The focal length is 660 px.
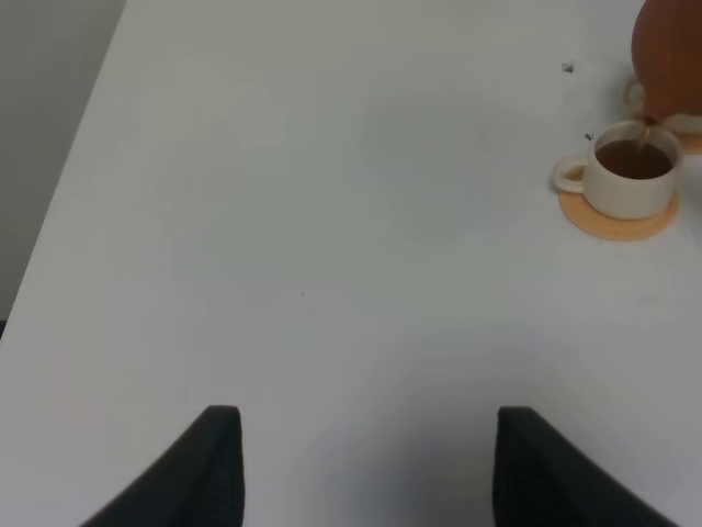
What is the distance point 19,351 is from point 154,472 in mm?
360

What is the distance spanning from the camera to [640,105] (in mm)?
437

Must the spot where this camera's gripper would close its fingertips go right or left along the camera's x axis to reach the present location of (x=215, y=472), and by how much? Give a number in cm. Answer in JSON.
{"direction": "left", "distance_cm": 2.5}

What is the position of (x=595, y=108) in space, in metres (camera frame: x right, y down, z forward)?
(0.163, -0.109, 0.460)

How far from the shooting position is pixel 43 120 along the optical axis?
710mm

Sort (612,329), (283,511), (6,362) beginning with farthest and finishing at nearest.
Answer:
(6,362) > (612,329) > (283,511)

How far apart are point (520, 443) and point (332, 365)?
0.888 feet

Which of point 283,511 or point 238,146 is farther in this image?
point 238,146

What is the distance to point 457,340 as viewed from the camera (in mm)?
372

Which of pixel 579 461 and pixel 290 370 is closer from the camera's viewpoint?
pixel 579 461

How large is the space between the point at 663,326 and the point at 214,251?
0.27m

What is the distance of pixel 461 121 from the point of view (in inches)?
18.51

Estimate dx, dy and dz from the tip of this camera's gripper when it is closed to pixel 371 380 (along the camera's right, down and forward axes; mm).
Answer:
(4, 32, 240)

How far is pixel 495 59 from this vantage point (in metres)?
0.50

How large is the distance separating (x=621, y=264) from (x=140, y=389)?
0.28m

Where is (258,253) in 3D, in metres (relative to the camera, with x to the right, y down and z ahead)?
(-0.063, -0.009, 0.426)

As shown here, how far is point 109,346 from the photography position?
0.40 metres

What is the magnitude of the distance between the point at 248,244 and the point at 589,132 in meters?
0.24

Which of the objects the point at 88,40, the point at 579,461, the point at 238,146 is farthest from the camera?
the point at 88,40

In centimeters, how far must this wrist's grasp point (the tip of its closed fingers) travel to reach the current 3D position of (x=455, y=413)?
23.3

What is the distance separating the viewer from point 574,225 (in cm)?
40.7

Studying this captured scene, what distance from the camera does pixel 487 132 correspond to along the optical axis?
461 mm

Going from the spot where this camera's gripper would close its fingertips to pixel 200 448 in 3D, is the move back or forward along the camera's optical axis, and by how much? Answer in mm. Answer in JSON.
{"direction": "back", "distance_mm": 23}

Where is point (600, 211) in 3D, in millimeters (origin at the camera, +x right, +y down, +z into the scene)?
(145, -33, 399)

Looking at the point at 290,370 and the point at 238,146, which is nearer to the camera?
the point at 290,370

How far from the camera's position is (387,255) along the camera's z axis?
412 mm

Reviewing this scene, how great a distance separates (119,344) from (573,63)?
0.37 metres
